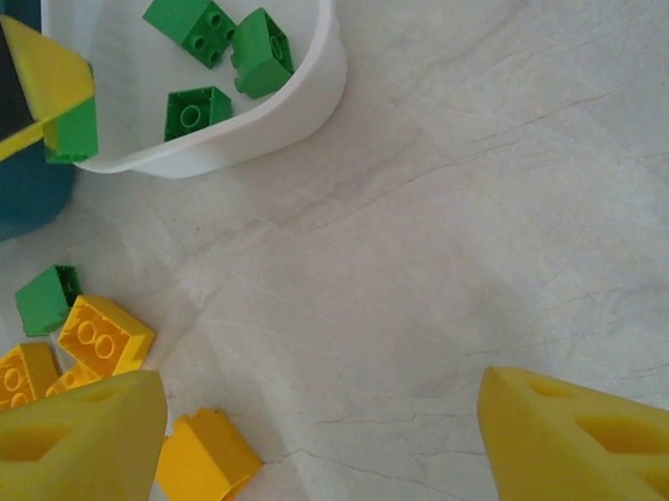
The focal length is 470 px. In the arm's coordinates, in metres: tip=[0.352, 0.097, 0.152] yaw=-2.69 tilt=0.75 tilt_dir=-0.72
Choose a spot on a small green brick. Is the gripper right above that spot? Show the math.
Small green brick: pixel (45, 299)
Where the gripper would land: (419, 352)
Error right in the image ≈ -0.227 m
Error up in the image ≈ 0.029 m
Image right, in the arm's axes = (cos(yaw), sin(yaw)) = (cos(-2.69), sin(-2.69)) = (-0.900, -0.436)
Image up, in the arm's axes = (-sin(yaw), cos(yaw)) = (0.436, -0.900)
Move = error right · image right + error up · image up = -0.227 · (-0.900, -0.436) + 0.029 · (0.436, -0.900) = (0.217, 0.073) m
New position = tip + move = (0.352, 0.097) + (0.217, 0.073) = (0.569, 0.170) m
Distance to move = √(0.217² + 0.073²) = 0.229 m
Lined up (within 0.02 m)? 0.229 ≥ 0.02, so no
